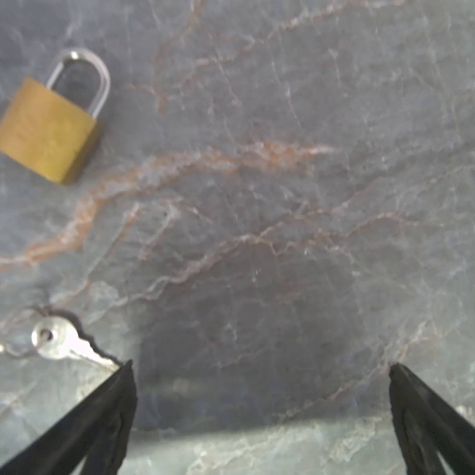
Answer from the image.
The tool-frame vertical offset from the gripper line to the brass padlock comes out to 7.5 cm up.
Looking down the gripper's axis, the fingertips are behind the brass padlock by 3.0 cm.
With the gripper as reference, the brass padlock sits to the left.
